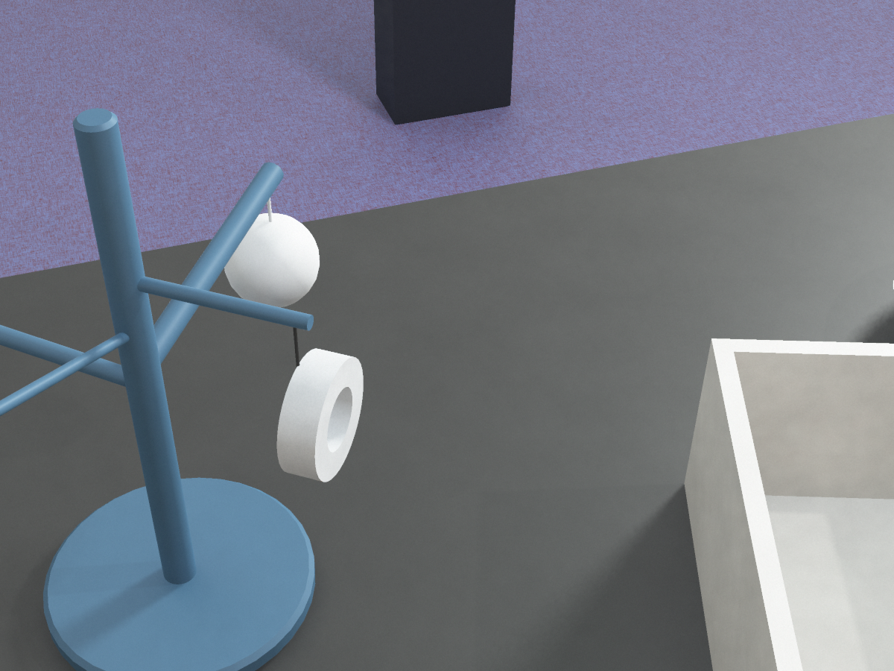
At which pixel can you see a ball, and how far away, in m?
(274, 262), 0.737 m

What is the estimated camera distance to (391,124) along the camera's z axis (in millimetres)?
2861

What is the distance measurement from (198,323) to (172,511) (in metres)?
0.262

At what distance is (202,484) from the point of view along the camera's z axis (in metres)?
0.788

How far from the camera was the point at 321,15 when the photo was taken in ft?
10.723

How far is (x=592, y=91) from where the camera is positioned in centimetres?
298.4

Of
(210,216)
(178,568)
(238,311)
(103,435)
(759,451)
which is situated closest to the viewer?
(238,311)

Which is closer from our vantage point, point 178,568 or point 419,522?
point 178,568

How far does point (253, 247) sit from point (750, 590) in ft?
1.093

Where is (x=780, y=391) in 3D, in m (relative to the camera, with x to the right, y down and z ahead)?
(0.194, 0.032, 0.745)

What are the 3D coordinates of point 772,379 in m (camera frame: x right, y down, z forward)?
(0.188, 0.026, 0.740)

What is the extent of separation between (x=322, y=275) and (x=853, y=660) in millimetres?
473

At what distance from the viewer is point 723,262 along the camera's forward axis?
99.3 centimetres

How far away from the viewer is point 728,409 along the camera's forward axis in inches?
27.16

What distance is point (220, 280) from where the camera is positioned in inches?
38.11

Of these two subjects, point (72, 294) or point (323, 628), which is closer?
point (323, 628)

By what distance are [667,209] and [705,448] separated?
348 mm

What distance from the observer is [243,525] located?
0.763 meters
